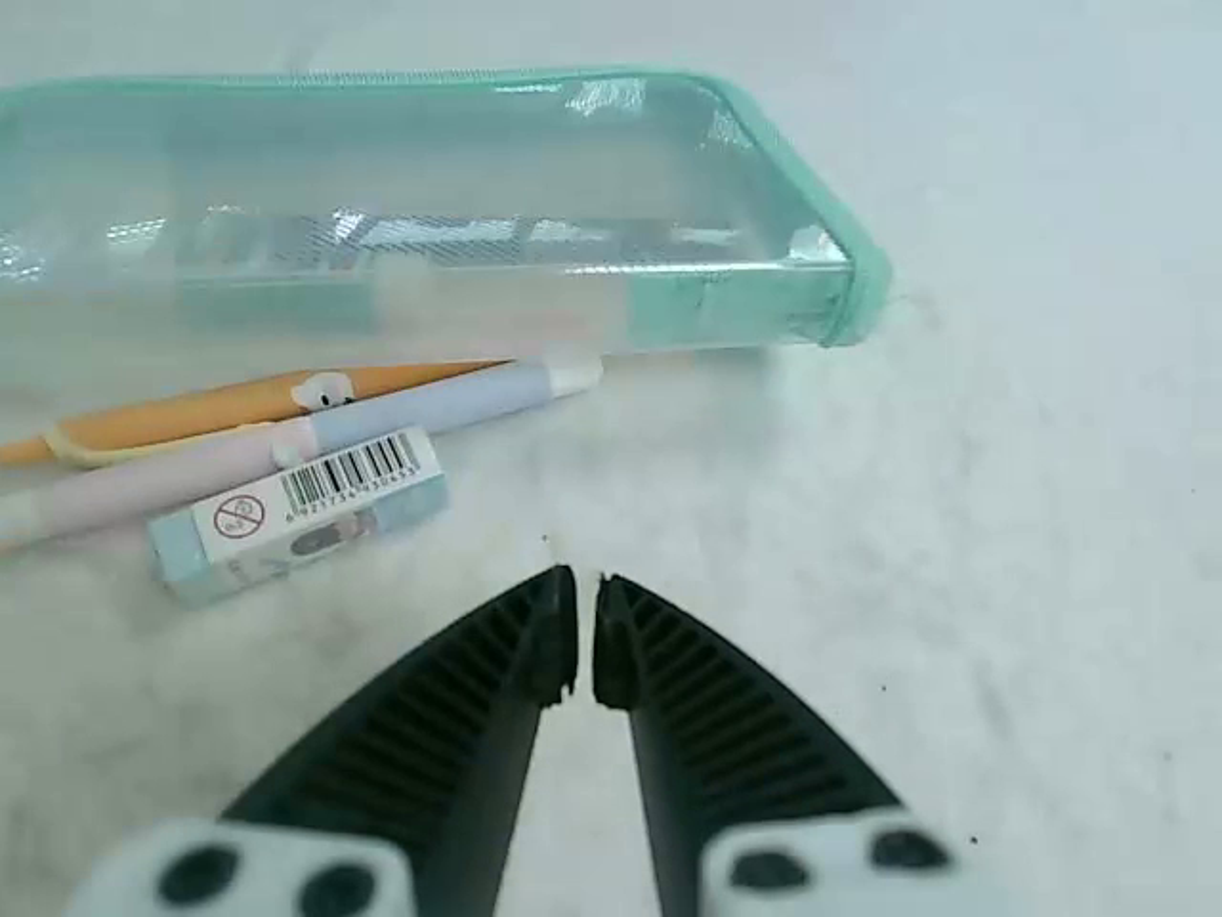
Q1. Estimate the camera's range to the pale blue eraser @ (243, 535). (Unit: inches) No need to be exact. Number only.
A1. 7

